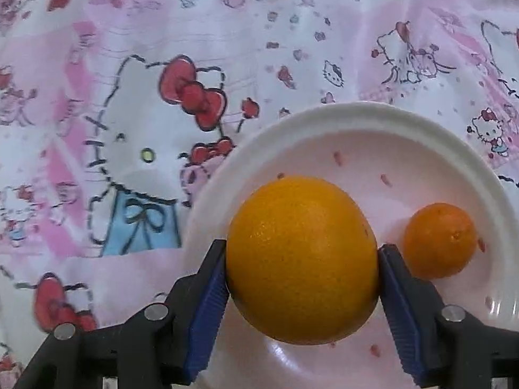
To lose sight of the small orange @ (438, 247) as quickly as possible by panning, which way should the camera go, right or left? Return JSON.
=> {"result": "left"}
If someone said the large round orange @ (300, 252) is farther from the camera than the small orange @ (438, 247), would they be right or wrong? Return JSON.
=> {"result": "wrong"}
Which direction should the large round orange @ (300, 252) be pushed, away from the camera or toward the camera, so it ends up the same distance from the lens as the small orange @ (438, 247)? Return JSON.
=> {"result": "away from the camera"}
If the arm carries something sideways from the small orange @ (438, 247) to the large round orange @ (300, 252), which direction does it move across the picture, left or right? Return JSON.
=> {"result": "left"}
